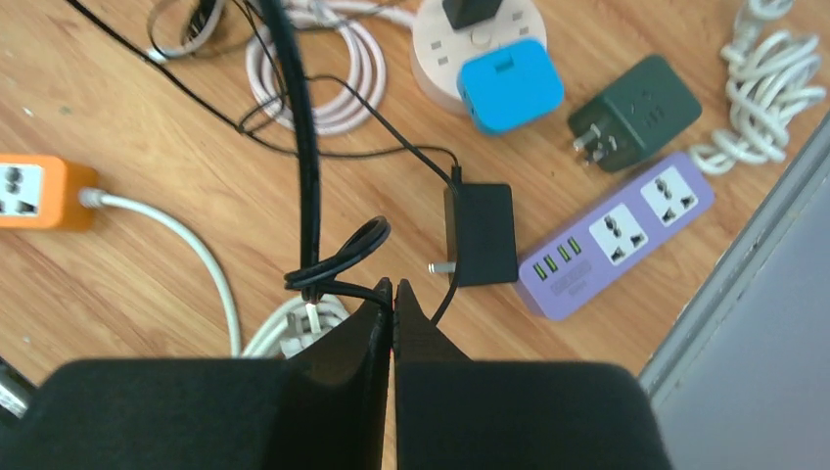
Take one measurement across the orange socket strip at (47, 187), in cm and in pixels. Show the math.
Actual size ≈ 4.8 cm
Edges: (46, 228), (49, 156)
Apparent size = √((49 - 46)² + (228 - 156)²) = 72 px
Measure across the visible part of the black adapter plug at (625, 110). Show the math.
Actual size ≈ 5.4 cm
Edges: (608, 87), (657, 151)
Apparent size = √((657 - 608)² + (151 - 87)²) = 81 px
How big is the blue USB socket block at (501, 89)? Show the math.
Actual size ≈ 6.7 cm
Edges: (467, 105), (554, 67)
Apparent size = √((554 - 467)² + (105 - 67)²) = 95 px
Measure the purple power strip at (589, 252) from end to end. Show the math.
Actual size ≈ 16.2 cm
Edges: (525, 302), (697, 170)
Apparent size = √((697 - 525)² + (302 - 170)²) = 217 px
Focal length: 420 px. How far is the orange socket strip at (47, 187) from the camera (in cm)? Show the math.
Depth = focal length · actual size / apparent size = 420 · 4.8 / 72 = 28.0 cm
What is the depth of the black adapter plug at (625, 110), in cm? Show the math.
Depth = focal length · actual size / apparent size = 420 · 5.4 / 81 = 28.0 cm
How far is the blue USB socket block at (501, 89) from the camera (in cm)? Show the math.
Depth = focal length · actual size / apparent size = 420 · 6.7 / 95 = 29.6 cm
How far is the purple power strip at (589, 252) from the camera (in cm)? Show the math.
Depth = focal length · actual size / apparent size = 420 · 16.2 / 217 = 31.4 cm
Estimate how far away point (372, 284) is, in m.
0.315
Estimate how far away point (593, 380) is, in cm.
3.3
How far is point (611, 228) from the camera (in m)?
0.301
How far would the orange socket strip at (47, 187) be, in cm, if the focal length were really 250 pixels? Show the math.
Depth = focal length · actual size / apparent size = 250 · 4.8 / 72 = 16.7 cm
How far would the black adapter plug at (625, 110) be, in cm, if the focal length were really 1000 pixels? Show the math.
Depth = focal length · actual size / apparent size = 1000 · 5.4 / 81 = 66.7 cm
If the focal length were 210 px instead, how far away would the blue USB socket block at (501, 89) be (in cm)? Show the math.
Depth = focal length · actual size / apparent size = 210 · 6.7 / 95 = 14.8 cm
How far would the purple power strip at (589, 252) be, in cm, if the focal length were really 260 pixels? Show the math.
Depth = focal length · actual size / apparent size = 260 · 16.2 / 217 = 19.4 cm
